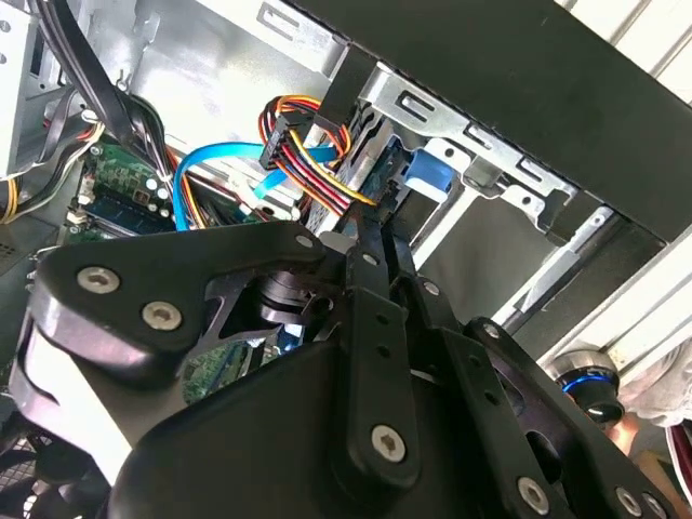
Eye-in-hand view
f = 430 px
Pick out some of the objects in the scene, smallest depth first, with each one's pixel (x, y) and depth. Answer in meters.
1. multicolored power cable: [317, 181]; 0.161 m
2. blue flat cable: [218, 150]; 0.186 m
3. black cable bundle: [124, 118]; 0.193 m
4. black cable bundle: [58, 121]; 0.218 m
5. blue flat cable: [276, 177]; 0.250 m
6. black cable bundle: [207, 199]; 0.267 m
7. green circuit board: [115, 169]; 0.305 m
8. black cable bundle: [55, 181]; 0.305 m
9. green circuit board: [74, 234]; 0.332 m
10. green circuit board: [220, 367]; 0.408 m

